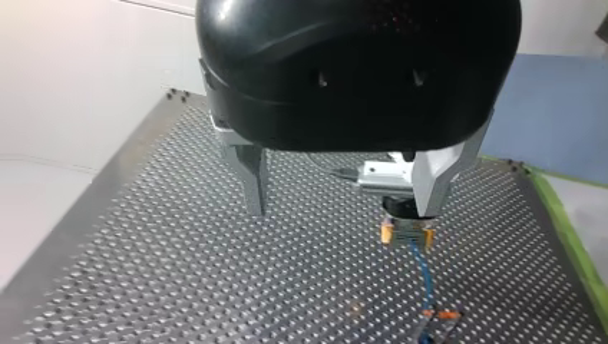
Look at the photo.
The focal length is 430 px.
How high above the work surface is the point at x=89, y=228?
Relative to the work surface, the height of the point at x=89, y=228 is 0.0 centimeters.

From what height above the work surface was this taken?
The lens's height over the work surface is 45.0 centimeters.

